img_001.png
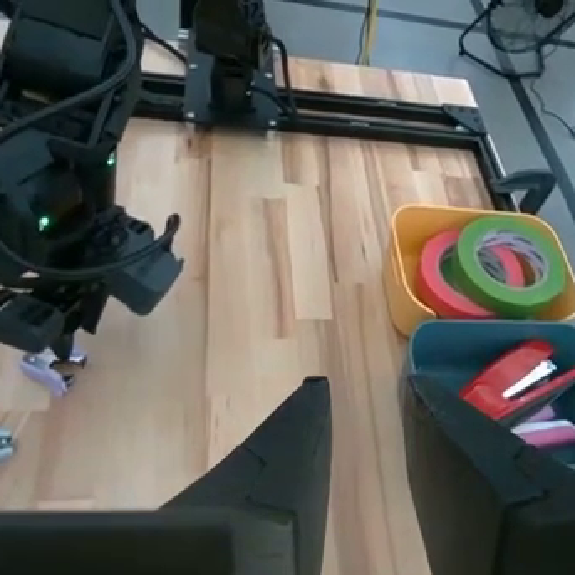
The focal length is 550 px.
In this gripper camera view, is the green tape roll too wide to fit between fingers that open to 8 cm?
yep
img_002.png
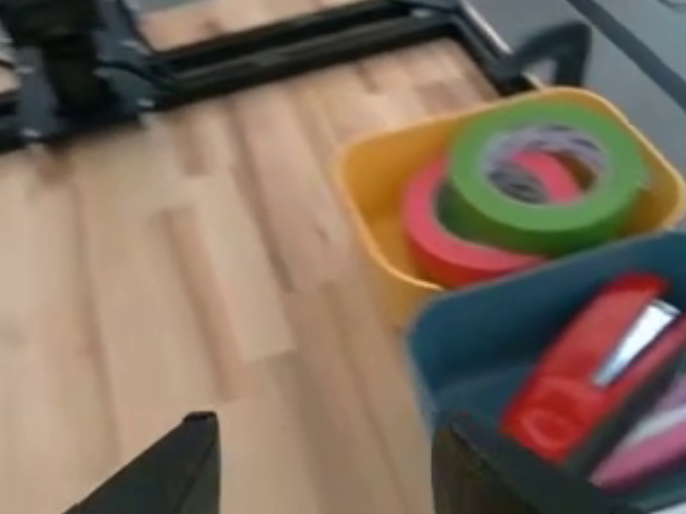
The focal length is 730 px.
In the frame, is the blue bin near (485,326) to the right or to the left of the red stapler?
left
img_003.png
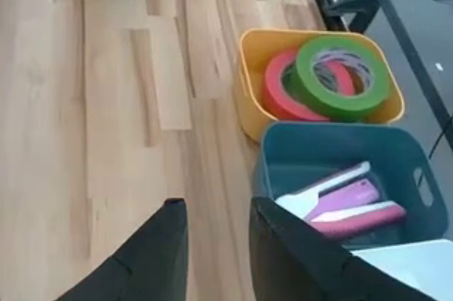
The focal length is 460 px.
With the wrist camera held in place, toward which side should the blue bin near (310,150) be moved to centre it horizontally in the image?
left
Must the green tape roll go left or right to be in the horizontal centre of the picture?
left
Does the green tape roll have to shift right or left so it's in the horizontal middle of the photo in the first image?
left
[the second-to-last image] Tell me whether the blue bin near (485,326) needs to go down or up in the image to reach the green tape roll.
up
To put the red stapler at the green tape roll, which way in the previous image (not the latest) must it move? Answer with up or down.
up
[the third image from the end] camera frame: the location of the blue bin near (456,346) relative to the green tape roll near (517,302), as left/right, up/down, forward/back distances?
left: 6 cm, down: 4 cm, forward: 0 cm
